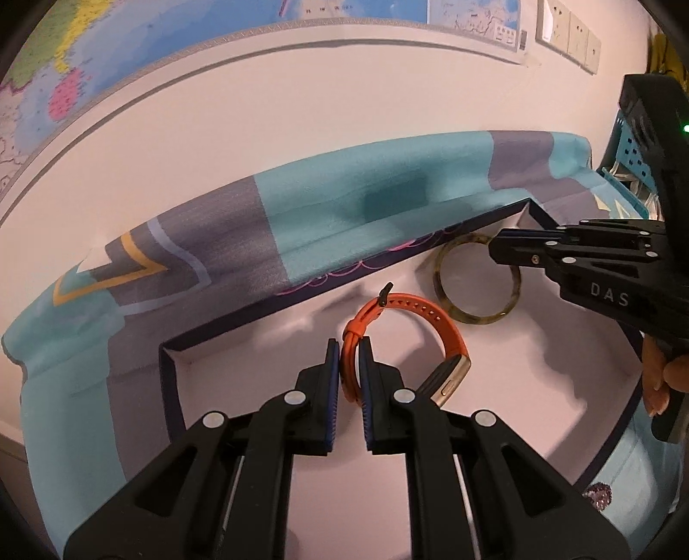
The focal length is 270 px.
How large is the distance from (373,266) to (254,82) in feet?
0.489

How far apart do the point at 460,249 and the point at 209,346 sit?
0.607 feet

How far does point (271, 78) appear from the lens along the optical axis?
0.137 m

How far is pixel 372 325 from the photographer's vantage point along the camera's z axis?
15.7cm

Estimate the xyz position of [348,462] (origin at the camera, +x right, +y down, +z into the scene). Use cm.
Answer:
(0.1, 9.4, 11.1)

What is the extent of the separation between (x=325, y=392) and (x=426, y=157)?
0.221 meters

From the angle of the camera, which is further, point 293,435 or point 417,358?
point 417,358

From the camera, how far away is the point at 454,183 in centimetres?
25.1

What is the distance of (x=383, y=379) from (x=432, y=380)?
0.041 meters

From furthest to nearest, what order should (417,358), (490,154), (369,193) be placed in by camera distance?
(490,154) > (369,193) > (417,358)

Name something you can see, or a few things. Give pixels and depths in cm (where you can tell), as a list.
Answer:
- white box [259, 371]: 14.1 cm
- blue crate [625, 147]
- orange watch band [435, 321]

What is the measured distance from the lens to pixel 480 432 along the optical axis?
0.055m

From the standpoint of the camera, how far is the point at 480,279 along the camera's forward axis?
0.565 feet

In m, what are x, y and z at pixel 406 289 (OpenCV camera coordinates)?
(0.038, 0.007, 0.168)

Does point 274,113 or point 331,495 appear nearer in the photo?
point 331,495

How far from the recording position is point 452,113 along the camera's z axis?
0.698 ft

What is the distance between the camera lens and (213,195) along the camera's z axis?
176 mm

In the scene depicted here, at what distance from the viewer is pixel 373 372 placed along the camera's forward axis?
90 mm
